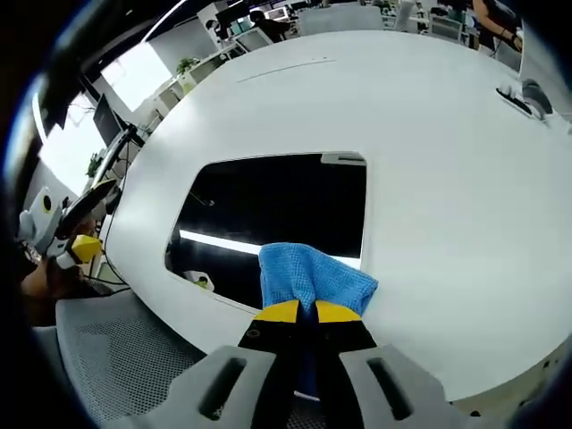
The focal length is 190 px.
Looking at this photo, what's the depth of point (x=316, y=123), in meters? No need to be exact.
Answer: 0.22
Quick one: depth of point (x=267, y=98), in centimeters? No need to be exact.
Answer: 31
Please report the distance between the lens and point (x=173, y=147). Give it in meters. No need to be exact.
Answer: 0.36
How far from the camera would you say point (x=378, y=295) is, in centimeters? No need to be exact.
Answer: 12
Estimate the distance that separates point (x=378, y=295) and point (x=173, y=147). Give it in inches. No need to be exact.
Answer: 19
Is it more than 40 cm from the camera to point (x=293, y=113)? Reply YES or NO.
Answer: NO
